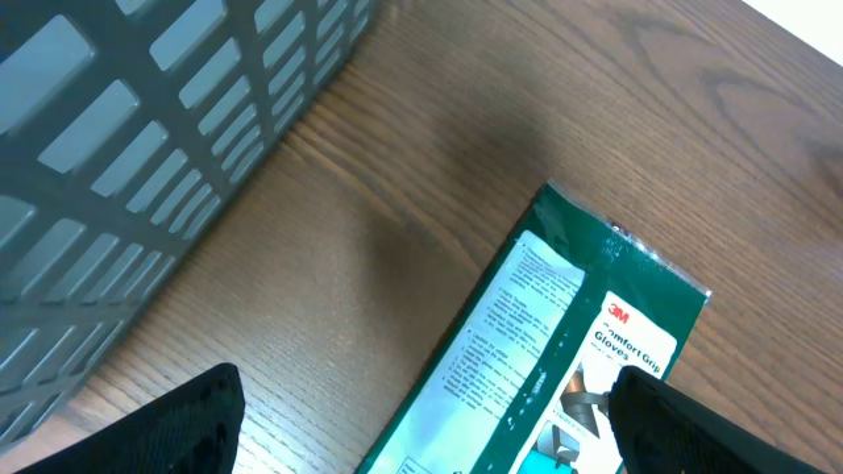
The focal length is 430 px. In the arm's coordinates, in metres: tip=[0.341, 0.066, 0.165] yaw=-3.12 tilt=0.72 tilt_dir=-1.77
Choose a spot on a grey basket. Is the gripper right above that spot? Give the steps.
Grey basket: at (160, 87)
Spot straight below the gripper: (367, 361)
Gap right in the image ≈ -0.071 m
Gap up in the image ≈ 0.079 m
Image right, in the arm's axes = (cos(yaw), sin(yaw)) = (cos(-3.12), sin(-3.12)) = (-1.000, -0.022)
Image up, in the arm's axes = (-sin(yaw), cos(yaw)) = (0.022, -1.000)
Move = gap right × image right + gap up × image up = -0.071 × (-1.000, -0.022) + 0.079 × (0.022, -1.000) = (0.073, -0.077) m
New position = tip + move = (0.341, 0.066) + (0.073, -0.077) = (0.414, -0.011) m
Distance to move = √(0.073² + (-0.077)²) = 0.106 m
Lined up (within 0.02 m)? 0.106 ≥ 0.02, so no
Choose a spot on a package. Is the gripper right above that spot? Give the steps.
Package: at (584, 307)
Spot straight below the gripper: (367, 361)
Gap right in the image ≈ 0.139 m
Gap up in the image ≈ 0.034 m
Image right, in the arm's axes = (cos(yaw), sin(yaw)) = (cos(-3.12), sin(-3.12)) = (-1.000, -0.022)
Image up, in the arm's axes = (-sin(yaw), cos(yaw)) = (0.022, -1.000)
Move = gap right × image right + gap up × image up = 0.139 × (-1.000, -0.022) + 0.034 × (0.022, -1.000) = (-0.138, -0.037) m
New position = tip + move = (0.341, 0.066) + (-0.138, -0.037) = (0.203, 0.029) m
Distance to move = √((-0.138)² + (-0.037)²) = 0.143 m
Lined up (within 0.02 m)? 0.143 ≥ 0.02, so no
